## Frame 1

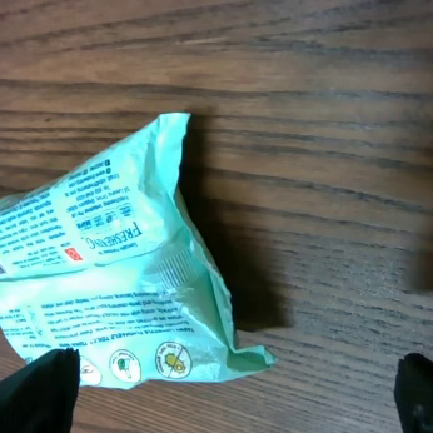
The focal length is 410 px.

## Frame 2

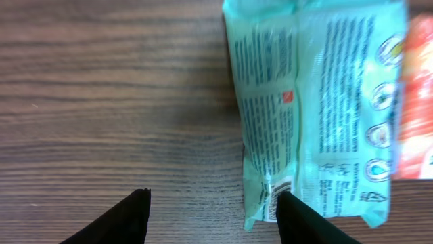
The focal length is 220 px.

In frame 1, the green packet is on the left.
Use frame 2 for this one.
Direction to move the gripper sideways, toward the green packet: right.
